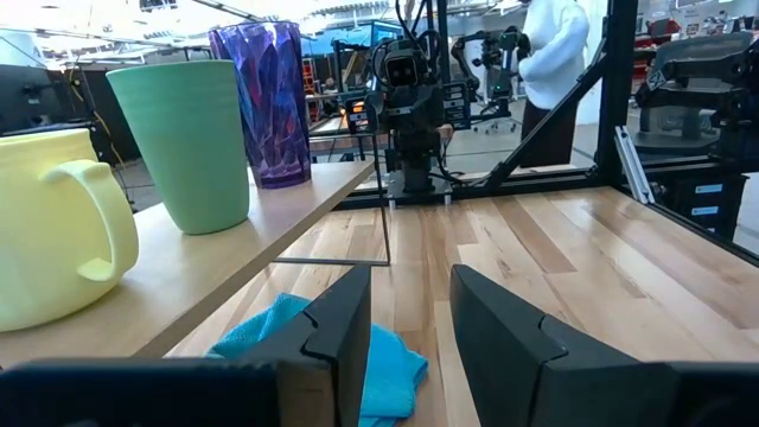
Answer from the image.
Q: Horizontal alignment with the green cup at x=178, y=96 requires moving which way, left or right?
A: left
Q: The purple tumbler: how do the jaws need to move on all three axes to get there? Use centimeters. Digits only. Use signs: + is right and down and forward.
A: -12.9, -8.5, +30.3
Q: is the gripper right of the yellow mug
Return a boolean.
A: true
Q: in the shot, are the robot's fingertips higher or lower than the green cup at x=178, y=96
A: lower
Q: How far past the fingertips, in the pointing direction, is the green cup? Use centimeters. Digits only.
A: 16.9
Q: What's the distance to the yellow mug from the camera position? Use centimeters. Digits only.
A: 18.4
